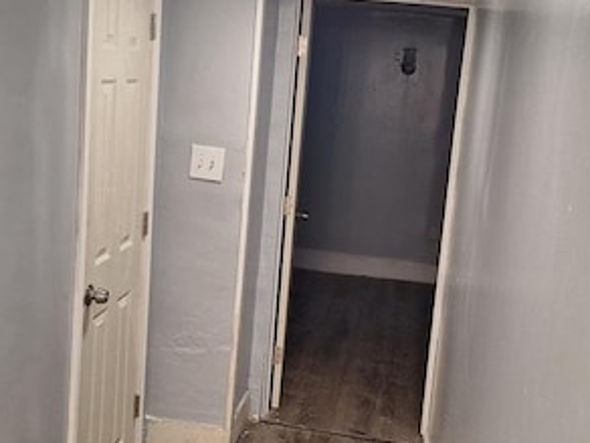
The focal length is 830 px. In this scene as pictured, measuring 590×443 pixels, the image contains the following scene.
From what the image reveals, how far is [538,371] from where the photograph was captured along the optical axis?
1099mm

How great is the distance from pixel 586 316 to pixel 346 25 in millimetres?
5808

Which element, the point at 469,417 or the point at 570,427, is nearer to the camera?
the point at 570,427

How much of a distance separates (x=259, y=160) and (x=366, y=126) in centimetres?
300

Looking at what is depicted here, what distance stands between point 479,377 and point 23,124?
1.31 meters

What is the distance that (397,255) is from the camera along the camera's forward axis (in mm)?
6913

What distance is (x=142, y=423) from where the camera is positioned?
12.0 ft

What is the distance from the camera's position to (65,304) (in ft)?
8.58

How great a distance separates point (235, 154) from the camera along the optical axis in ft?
11.5

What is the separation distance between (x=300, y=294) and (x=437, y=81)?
1948 mm

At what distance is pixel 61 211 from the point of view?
8.19ft

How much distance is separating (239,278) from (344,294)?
9.61 feet

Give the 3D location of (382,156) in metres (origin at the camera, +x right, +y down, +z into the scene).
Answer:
(0.70, -0.52, 6.67)

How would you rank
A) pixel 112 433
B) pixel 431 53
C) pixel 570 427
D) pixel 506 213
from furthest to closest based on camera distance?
pixel 431 53
pixel 112 433
pixel 506 213
pixel 570 427

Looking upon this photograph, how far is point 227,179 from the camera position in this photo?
353 cm

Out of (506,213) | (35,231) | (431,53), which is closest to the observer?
(506,213)

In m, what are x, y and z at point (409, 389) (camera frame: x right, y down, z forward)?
(0.65, 0.95, 4.72)

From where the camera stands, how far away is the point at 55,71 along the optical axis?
7.66 feet

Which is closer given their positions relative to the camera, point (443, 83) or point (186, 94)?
point (186, 94)

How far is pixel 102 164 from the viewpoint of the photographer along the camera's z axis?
286cm

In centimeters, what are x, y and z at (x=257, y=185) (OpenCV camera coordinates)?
(-17, -17, 377)

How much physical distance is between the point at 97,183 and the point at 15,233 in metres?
0.66

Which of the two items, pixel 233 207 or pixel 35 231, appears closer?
pixel 35 231
